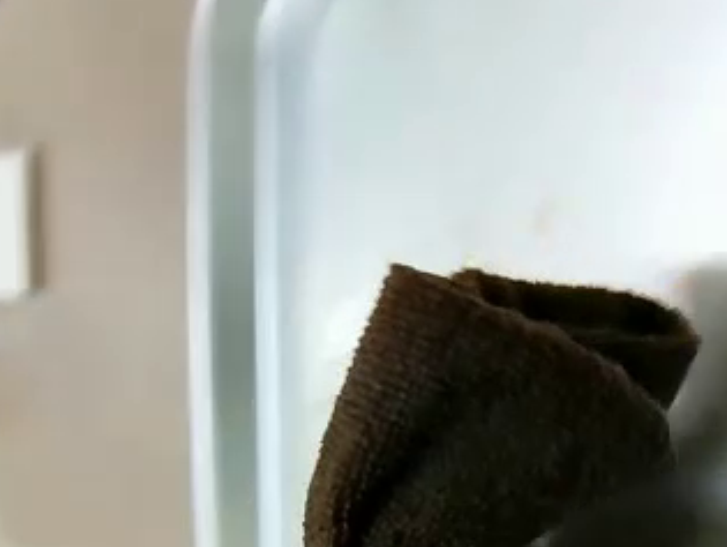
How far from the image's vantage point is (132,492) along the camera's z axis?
484 mm

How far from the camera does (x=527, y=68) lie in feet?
0.84

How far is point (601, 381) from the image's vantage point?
0.12m

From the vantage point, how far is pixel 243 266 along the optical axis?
14.25 inches

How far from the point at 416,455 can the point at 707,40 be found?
150mm

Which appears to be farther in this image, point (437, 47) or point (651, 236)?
point (437, 47)

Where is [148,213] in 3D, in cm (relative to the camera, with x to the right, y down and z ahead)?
(-11.8, -3.5, 45.5)

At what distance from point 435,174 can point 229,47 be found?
12.9cm

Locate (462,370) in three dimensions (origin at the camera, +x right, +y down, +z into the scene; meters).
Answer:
(0.015, 0.014, 0.123)

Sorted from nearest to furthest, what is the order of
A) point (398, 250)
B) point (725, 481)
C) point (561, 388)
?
point (561, 388) → point (725, 481) → point (398, 250)

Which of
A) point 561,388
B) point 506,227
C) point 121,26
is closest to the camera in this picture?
point 561,388

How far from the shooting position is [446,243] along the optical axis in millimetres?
283

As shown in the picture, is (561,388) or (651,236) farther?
(651,236)

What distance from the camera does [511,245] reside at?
262 millimetres

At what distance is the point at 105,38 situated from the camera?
0.51 meters

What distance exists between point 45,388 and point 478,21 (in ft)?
1.53

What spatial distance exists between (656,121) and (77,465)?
46.9 centimetres

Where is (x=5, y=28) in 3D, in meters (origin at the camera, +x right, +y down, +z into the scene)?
(-0.314, -0.226, 0.686)

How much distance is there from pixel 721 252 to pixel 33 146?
54.5 centimetres

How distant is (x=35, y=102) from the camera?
61.2 cm

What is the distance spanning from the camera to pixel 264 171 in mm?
364

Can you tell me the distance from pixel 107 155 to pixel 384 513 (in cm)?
43.0

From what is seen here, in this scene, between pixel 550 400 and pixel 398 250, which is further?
pixel 398 250
